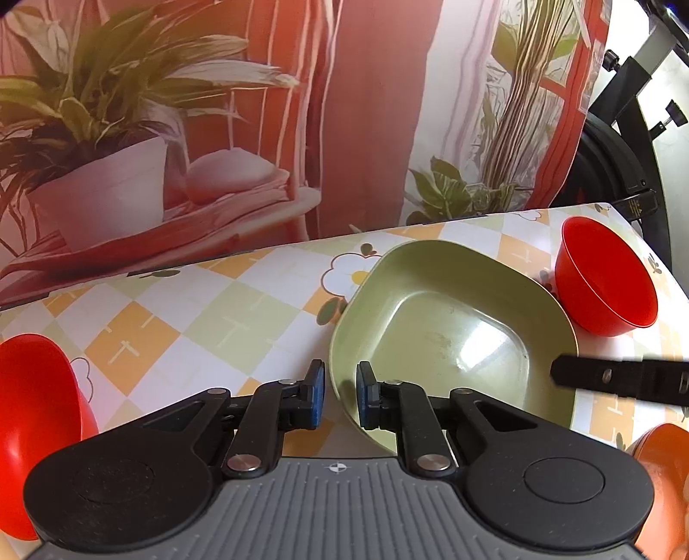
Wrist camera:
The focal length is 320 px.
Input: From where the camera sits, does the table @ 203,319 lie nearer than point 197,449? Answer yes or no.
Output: no
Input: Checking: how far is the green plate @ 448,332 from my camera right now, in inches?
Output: roughly 7.5 in
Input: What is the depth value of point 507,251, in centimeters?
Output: roughly 26.1 cm
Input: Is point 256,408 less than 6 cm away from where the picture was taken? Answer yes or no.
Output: no
